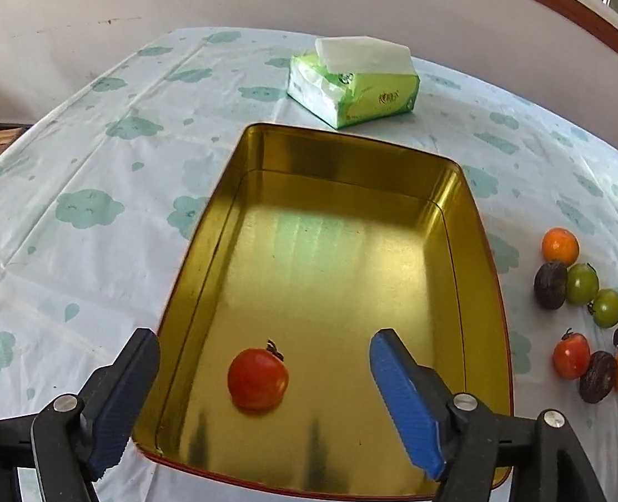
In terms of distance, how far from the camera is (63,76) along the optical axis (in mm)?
913

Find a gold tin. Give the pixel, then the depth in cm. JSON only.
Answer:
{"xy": [478, 254], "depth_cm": 21.0}

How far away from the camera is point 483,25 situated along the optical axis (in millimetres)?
625

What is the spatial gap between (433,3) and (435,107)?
1.487 feet

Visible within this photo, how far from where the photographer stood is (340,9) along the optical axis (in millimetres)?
682

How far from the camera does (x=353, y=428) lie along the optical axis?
17.0 centimetres

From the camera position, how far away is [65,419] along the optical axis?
57 mm

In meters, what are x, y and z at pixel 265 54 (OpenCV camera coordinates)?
(-0.060, -0.311, 0.473)

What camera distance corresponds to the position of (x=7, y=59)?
839 millimetres

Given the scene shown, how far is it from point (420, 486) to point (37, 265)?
11.68 inches

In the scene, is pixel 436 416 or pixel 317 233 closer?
pixel 436 416

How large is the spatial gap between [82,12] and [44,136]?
34.00 inches

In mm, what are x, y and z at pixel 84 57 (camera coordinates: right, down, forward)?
(-754, -675, 850)

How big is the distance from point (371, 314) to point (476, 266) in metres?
0.078

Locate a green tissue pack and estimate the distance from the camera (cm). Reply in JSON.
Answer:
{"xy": [352, 90], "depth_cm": 32.3}

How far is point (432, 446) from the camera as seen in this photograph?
67 mm

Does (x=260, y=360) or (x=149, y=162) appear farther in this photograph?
(x=149, y=162)

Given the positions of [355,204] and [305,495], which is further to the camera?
[355,204]

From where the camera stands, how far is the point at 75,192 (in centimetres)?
24.7
